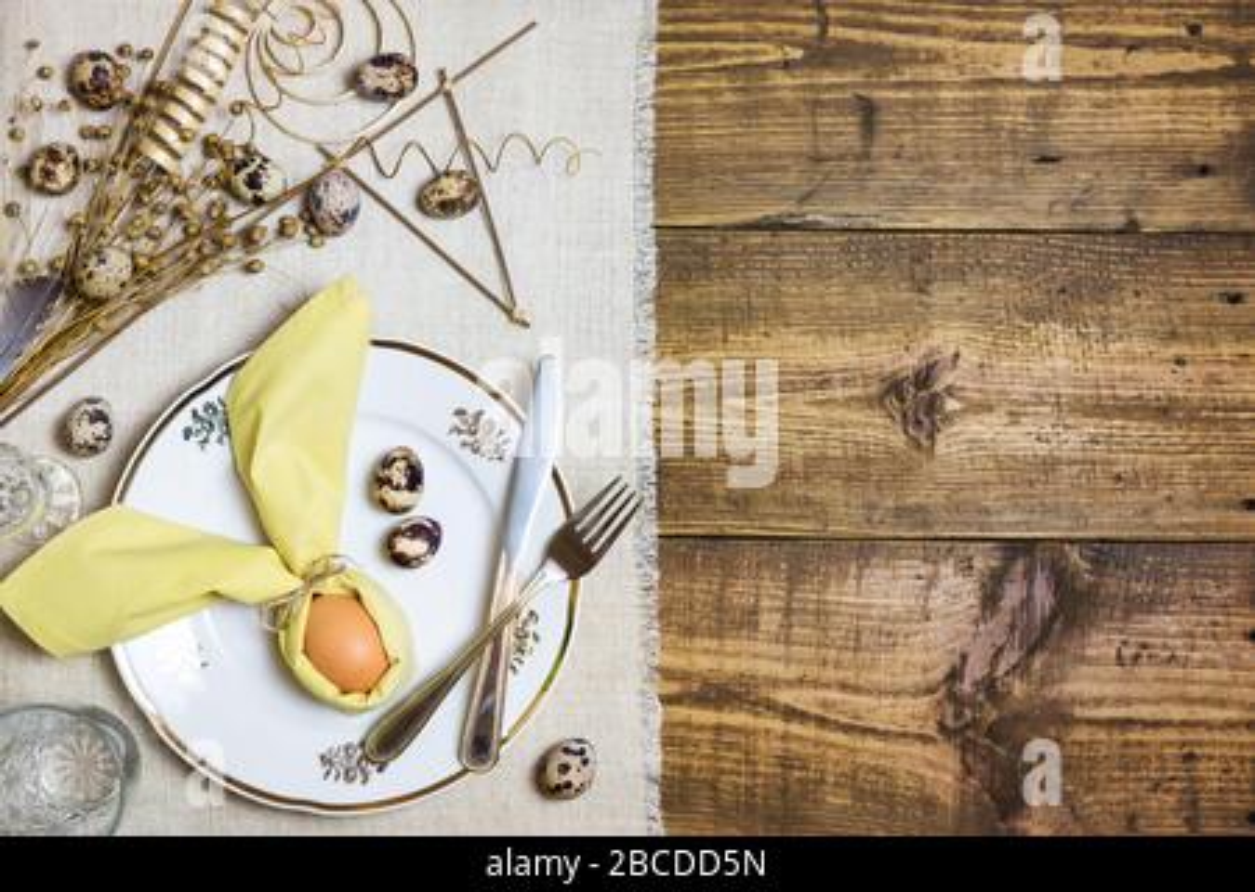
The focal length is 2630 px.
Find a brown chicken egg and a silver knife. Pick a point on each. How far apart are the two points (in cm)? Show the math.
Brown chicken egg: at (344, 642), depth ≈ 133.9 cm
Silver knife: at (511, 564), depth ≈ 137.7 cm
Gap across the image ≈ 9.2 cm
Depth gap = 137.7 − 133.9 = 3.8 cm
Straight-line distance = √(gap across the image² + depth gap²) = √(9.2² + 3.8²) = 10.0 cm
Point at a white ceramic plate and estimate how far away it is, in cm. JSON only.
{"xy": [439, 600], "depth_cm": 138.7}
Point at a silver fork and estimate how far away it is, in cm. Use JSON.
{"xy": [550, 572], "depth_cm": 137.4}
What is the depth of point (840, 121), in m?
1.436
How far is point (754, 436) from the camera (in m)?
1.417
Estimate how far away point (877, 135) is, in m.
1.436
